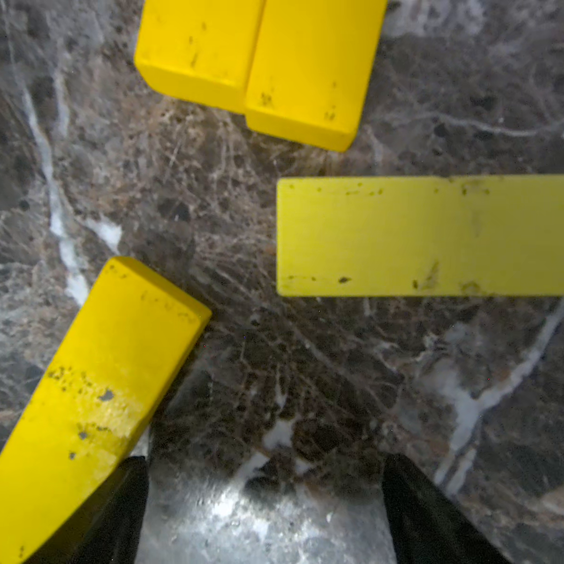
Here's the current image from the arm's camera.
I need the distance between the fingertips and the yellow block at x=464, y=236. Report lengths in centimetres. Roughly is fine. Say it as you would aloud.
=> eight centimetres
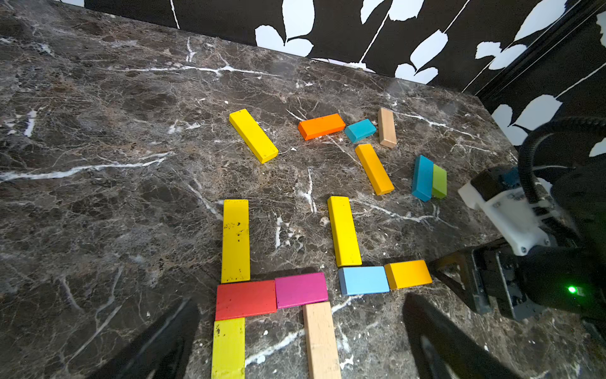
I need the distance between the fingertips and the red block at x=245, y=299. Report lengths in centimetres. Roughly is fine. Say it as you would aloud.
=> fifteen centimetres
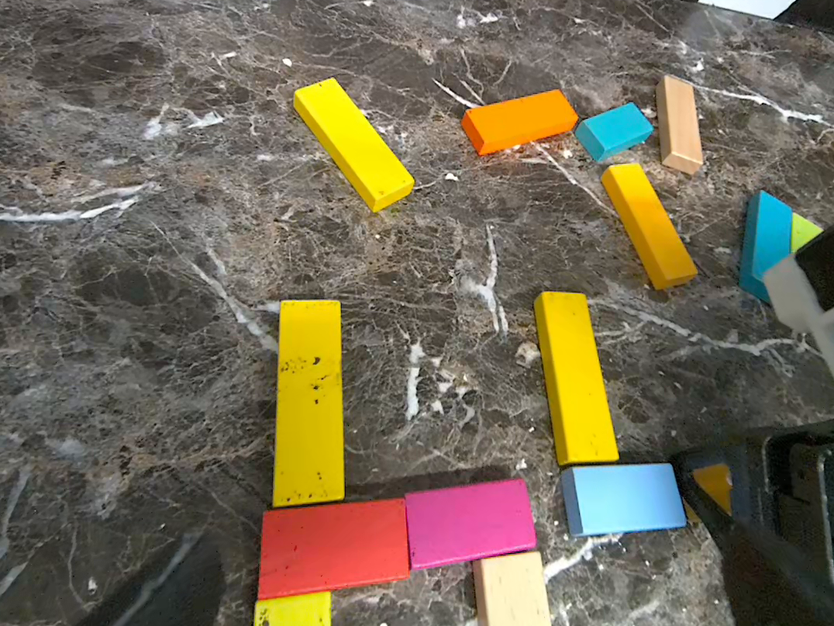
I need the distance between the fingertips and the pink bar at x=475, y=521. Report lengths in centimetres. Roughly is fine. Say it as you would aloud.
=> sixteen centimetres
